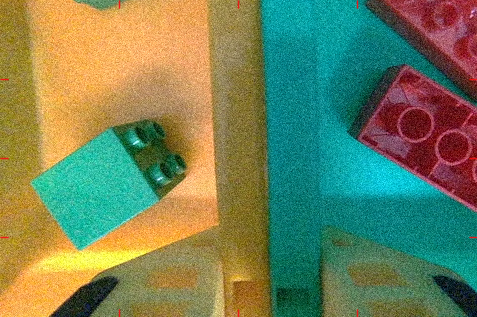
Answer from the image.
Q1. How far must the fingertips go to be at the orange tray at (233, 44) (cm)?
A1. 5.9 cm.

